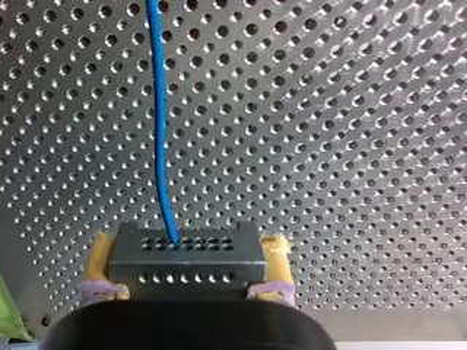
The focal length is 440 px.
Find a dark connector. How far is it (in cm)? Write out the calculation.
Location: (186, 264)
Edge pixels: (108, 261), (263, 261)
Apparent size = 263 - 108 = 155 px
Real size ≈ 3.9 cm
Depth = focal length * real size / apparent size = 440 * 3.9 / 155 = 11.1 cm
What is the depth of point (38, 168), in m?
0.397
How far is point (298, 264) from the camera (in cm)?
44.9
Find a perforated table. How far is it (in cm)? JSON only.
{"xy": [345, 146], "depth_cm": 36.1}
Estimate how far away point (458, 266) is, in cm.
43.5
